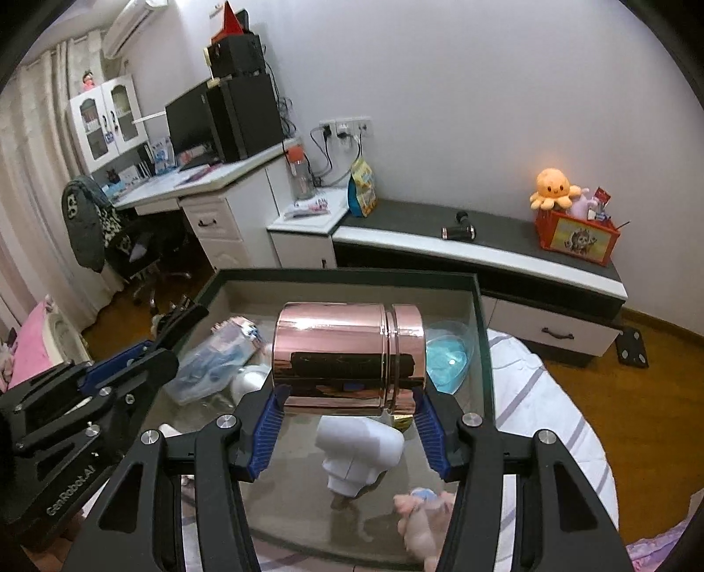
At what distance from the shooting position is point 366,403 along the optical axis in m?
0.098

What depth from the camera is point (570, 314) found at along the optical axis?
0.734m

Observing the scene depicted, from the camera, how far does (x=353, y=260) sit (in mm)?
1046

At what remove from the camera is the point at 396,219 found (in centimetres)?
104.4

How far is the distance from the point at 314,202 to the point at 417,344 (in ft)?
3.816

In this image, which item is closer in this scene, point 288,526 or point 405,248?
point 288,526

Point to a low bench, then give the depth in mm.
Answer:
[484,247], 845 mm

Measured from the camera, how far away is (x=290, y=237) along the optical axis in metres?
1.079

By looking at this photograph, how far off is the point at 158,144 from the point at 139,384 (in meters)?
2.264

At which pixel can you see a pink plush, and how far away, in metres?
[423,515], 0.096 metres

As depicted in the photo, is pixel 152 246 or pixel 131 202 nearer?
pixel 131 202

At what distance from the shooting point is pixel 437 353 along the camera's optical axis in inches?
8.99

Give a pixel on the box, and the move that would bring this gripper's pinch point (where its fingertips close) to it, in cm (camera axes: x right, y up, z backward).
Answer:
[343,275], offset (-0.4, 6.2, -13.6)

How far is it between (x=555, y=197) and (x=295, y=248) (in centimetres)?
105.0

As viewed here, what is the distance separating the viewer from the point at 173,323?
0.125 metres

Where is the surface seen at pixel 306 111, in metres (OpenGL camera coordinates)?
(-0.187, 0.876, -1.018)

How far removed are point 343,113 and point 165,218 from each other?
4.334ft

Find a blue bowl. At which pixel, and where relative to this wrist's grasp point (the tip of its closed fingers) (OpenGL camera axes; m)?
(447, 359), offset (0.086, -0.014, -0.093)

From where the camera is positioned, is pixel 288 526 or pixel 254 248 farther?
pixel 254 248

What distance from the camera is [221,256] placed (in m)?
1.103

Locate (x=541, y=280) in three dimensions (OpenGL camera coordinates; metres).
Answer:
(0.646, 0.071, -0.733)

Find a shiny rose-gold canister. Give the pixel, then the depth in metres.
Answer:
(348, 352), 0.093 metres
